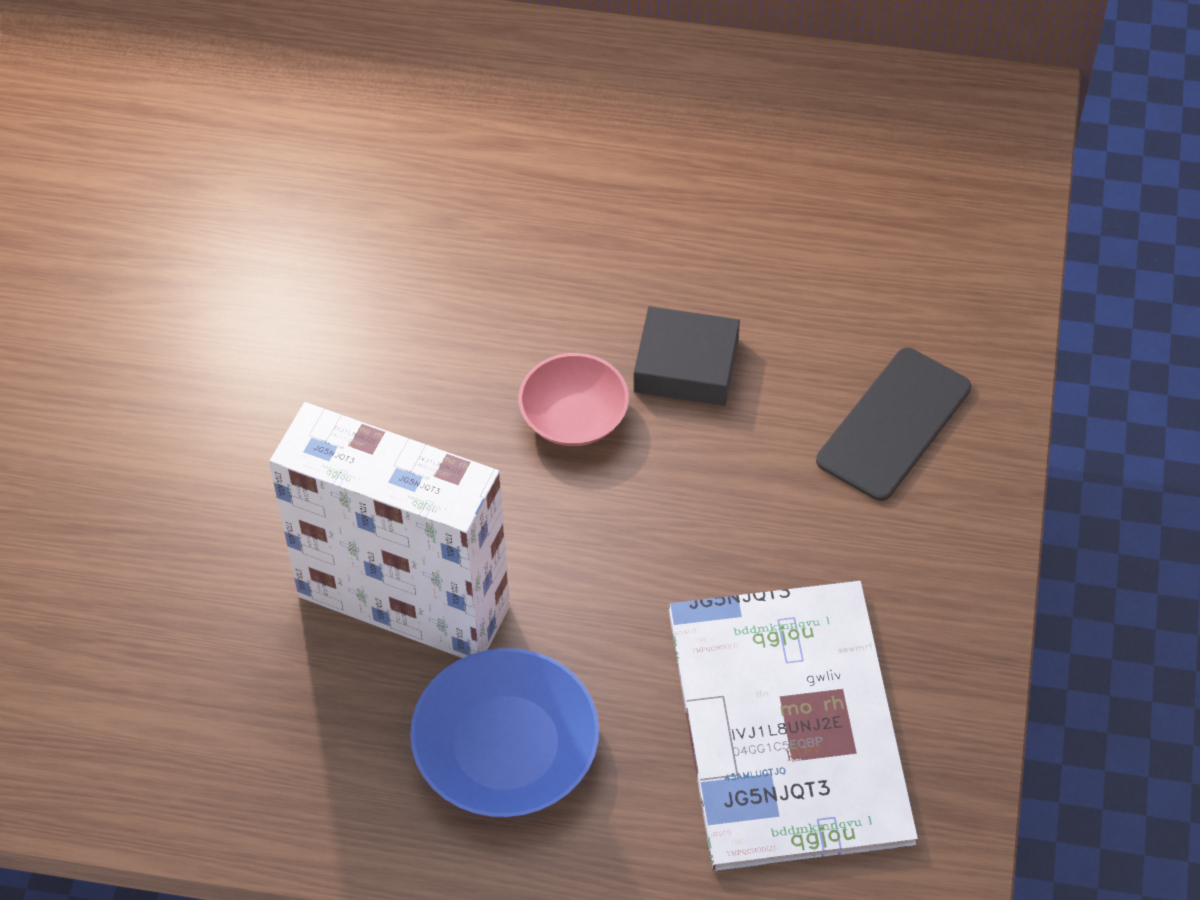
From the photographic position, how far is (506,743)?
192.3 centimetres

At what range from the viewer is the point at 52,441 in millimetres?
2090

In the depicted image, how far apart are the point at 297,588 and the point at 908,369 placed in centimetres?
55.6

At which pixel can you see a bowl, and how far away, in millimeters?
(573, 399), 2105 millimeters

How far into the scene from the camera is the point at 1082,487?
9.433 ft

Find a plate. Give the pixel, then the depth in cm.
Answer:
(504,732), 192.9 cm

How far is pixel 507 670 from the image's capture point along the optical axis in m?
1.95

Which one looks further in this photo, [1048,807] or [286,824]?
[1048,807]

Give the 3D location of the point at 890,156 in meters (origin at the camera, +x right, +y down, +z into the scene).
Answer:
(0.267, -0.270, 2.259)

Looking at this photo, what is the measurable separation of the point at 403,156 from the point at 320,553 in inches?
19.30

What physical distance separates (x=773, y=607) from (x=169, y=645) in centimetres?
48.7

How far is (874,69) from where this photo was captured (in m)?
2.32

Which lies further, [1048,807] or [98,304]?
[1048,807]

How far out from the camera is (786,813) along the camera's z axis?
6.166ft

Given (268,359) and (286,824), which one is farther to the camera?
(268,359)

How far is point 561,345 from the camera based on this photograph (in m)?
2.14

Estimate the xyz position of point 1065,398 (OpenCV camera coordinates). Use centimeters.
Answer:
(55.8, -6.2, 294.6)

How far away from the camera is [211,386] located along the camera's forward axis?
6.958 feet

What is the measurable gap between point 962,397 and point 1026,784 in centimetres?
71.2
